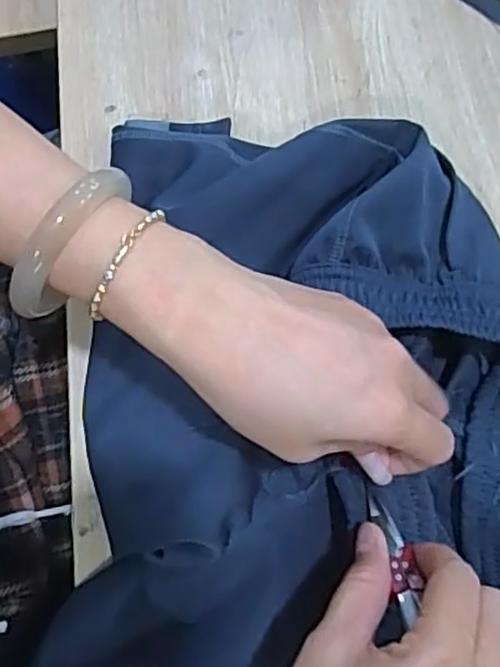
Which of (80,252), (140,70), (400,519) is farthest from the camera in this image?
(140,70)

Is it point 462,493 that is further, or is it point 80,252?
point 462,493

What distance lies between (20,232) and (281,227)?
6.43 inches

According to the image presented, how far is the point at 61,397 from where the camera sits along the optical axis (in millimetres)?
402

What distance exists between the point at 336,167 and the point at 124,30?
16.6 cm

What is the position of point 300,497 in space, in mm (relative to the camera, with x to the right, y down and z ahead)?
(24, 75, 358)

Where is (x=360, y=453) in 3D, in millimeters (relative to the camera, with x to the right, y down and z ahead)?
(49, 49, 323)

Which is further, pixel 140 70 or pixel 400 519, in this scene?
pixel 140 70

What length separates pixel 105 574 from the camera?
1.177 ft

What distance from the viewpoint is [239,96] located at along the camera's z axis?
0.400 meters

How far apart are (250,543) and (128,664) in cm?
7.5

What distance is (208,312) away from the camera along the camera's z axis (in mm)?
262

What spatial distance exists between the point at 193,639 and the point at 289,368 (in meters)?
0.155

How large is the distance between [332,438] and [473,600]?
7.4 centimetres

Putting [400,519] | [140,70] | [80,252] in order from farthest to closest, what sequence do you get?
[140,70] > [400,519] > [80,252]

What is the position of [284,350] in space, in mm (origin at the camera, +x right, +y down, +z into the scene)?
(13, 4, 267)

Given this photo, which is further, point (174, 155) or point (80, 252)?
point (174, 155)

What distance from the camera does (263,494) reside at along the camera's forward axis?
0.356 m

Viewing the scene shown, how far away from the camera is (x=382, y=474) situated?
32.9cm

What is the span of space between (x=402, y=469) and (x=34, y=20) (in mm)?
375

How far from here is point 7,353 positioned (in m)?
0.379

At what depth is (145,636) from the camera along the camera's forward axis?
0.352 meters

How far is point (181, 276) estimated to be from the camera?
262 millimetres
